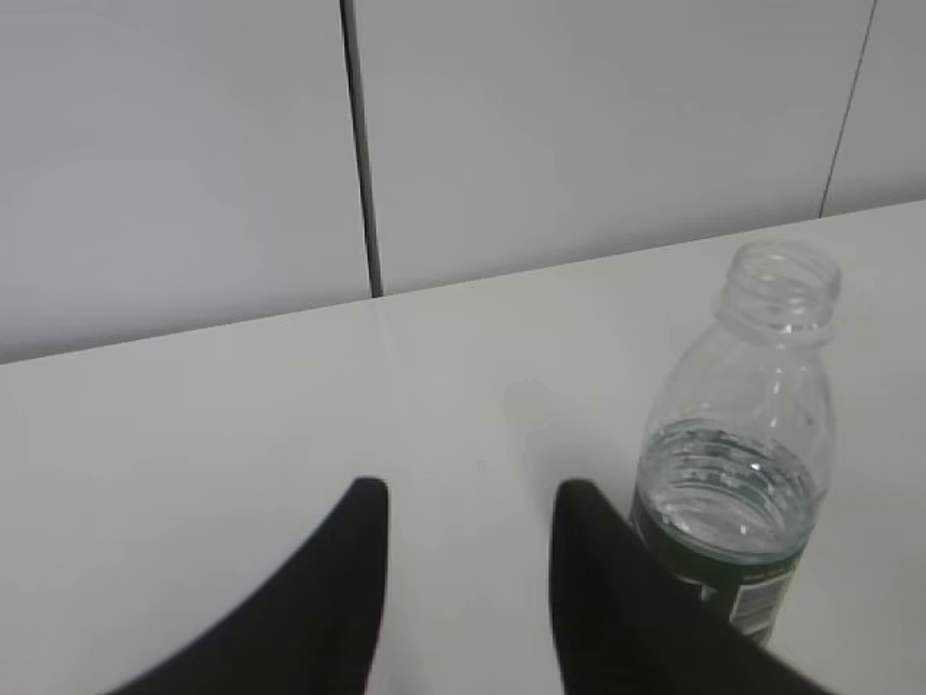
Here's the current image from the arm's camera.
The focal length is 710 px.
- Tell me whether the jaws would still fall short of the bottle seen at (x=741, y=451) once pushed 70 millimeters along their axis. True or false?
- true
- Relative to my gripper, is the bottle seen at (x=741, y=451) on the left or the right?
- For the bottle seen at (x=741, y=451), it's right.
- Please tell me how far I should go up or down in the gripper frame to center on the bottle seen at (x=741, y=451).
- Go 45 millimeters down.
